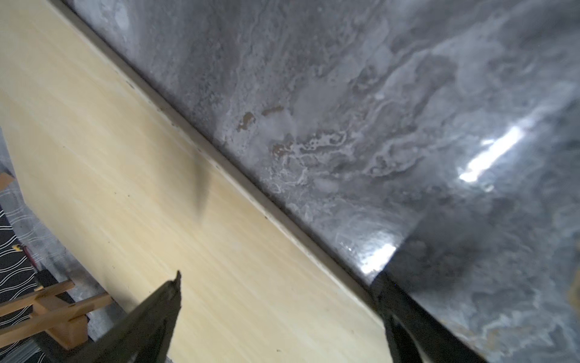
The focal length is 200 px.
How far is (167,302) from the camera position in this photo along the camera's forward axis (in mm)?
88

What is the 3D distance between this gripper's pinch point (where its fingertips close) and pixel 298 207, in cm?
3.8

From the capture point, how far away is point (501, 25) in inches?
2.13

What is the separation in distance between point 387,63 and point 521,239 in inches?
2.85

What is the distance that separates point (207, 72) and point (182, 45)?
17mm

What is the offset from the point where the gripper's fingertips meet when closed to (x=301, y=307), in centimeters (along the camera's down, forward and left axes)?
(2.1, 2.5, -1.2)

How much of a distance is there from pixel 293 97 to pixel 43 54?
0.17m

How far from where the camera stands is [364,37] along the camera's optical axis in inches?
2.58

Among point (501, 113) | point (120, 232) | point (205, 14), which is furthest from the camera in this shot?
point (120, 232)

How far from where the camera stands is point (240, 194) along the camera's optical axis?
10.8 cm

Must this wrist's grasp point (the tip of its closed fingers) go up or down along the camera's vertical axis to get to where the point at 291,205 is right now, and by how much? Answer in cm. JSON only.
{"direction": "up", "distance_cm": 3.7}

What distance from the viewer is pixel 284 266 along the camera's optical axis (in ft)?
0.38

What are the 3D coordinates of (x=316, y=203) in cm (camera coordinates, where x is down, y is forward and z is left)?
(1.1, 9.7, -1.7)

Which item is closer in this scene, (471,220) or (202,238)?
(471,220)

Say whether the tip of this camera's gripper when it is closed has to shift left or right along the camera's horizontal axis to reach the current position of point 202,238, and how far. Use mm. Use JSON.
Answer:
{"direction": "left", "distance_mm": 53}

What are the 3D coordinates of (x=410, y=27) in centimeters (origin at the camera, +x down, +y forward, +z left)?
(-4.2, 6.1, -3.9)

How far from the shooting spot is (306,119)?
0.274ft

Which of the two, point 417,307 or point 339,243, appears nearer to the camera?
point 417,307

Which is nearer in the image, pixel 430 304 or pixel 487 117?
pixel 487 117

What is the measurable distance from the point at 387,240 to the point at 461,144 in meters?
0.04

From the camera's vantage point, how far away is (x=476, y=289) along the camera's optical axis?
3.24 inches

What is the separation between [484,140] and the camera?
6.3cm

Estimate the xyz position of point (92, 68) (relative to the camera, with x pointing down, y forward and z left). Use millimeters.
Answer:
(-59, 117, 109)

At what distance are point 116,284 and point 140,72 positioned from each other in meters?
0.26

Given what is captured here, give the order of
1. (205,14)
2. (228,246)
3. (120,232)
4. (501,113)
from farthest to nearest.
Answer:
(120,232) → (228,246) → (205,14) → (501,113)

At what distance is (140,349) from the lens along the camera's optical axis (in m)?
0.07

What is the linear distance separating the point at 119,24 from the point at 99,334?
574mm
